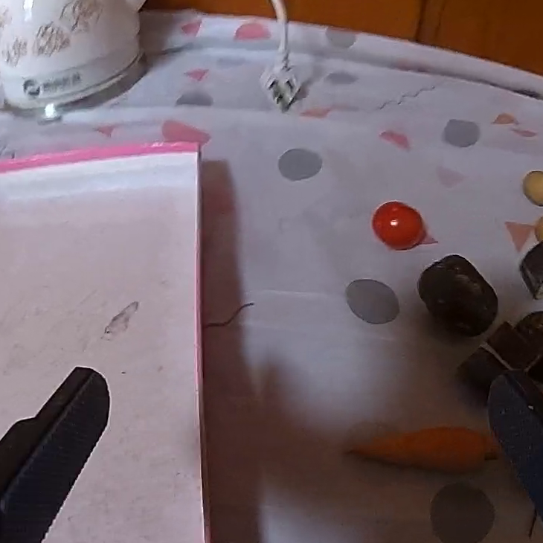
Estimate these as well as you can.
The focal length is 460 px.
Question: For someone standing across from the camera and looking straight back at it, is the carrot to the right or left of the white kettle?
[A] left [B] right
Answer: [A]

Question: To keep a tool well away from the red tomato near 396,225, on which side of the white kettle should it wait, right or left in the image?
[A] right [B] left
Answer: [B]

Question: If this scene were split into depth-ordered layers for compositing, would the layer for the carrot sit above the layer for the white kettle?
[A] no [B] yes
Answer: [B]

